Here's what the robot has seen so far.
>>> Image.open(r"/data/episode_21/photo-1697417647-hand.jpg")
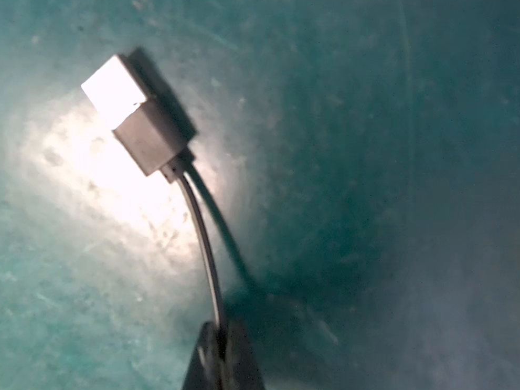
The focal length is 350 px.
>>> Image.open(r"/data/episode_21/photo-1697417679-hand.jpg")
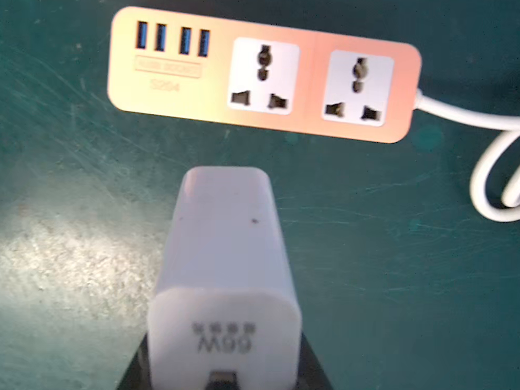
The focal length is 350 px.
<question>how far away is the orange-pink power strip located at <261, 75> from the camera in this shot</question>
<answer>It's roughly 17.8 cm from the lens.</answer>
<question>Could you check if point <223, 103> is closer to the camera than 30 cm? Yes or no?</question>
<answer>yes</answer>
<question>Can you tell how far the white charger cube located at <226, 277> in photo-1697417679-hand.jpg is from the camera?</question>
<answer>I'd say 6.4 cm.</answer>
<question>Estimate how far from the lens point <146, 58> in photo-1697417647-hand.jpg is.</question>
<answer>I'd say 8.2 cm.</answer>
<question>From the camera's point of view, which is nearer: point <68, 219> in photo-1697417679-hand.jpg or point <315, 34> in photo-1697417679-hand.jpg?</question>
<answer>Point <315, 34> in photo-1697417679-hand.jpg sits closer.</answer>
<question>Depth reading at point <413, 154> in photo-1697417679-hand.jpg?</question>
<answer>23.7 cm.</answer>
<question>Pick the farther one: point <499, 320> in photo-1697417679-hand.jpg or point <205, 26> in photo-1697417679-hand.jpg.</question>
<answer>I think point <499, 320> in photo-1697417679-hand.jpg.</answer>
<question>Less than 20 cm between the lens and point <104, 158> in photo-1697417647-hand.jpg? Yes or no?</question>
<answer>yes</answer>
